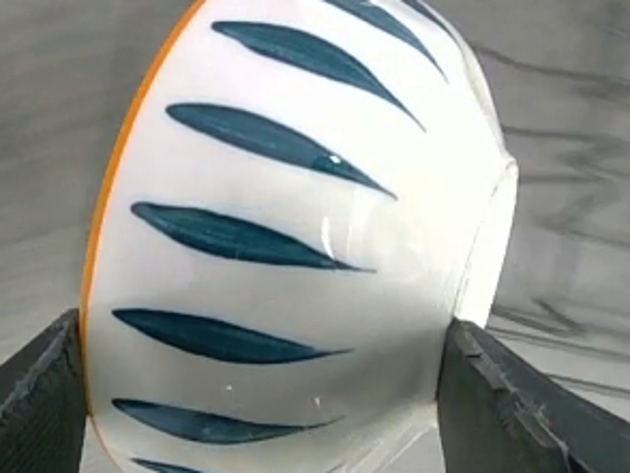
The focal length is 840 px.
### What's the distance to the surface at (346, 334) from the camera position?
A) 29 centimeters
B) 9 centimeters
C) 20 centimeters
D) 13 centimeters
D)

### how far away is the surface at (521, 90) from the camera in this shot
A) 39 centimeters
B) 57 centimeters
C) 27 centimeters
A)

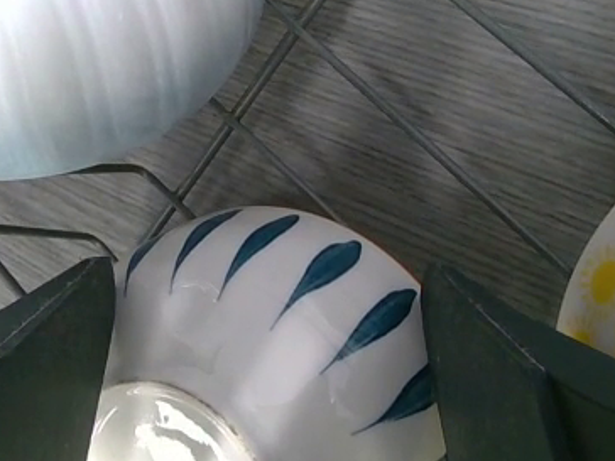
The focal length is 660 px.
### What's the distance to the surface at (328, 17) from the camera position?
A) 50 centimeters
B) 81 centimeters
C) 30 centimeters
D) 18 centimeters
D)

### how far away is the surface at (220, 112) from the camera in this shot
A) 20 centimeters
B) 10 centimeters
A)

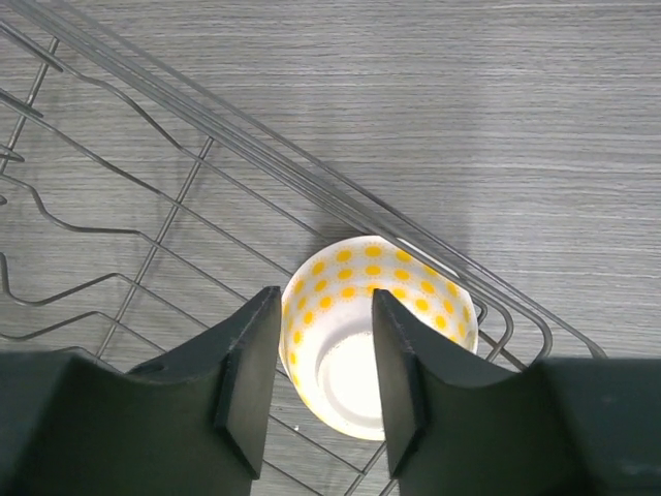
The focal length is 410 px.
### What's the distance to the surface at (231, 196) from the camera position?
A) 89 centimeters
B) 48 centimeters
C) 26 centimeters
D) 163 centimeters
C)

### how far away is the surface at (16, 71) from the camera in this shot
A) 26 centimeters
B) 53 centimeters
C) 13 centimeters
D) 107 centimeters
A)

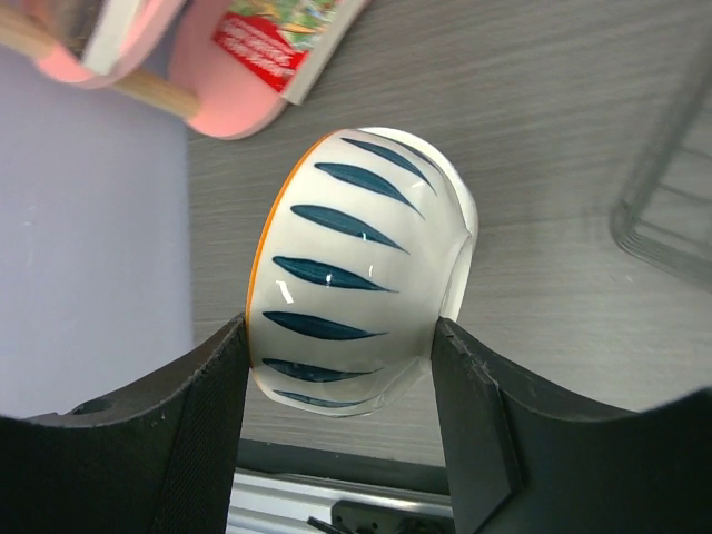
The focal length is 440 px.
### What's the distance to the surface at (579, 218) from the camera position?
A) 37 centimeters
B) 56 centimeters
A)

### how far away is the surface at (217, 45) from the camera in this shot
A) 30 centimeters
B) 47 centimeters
B)

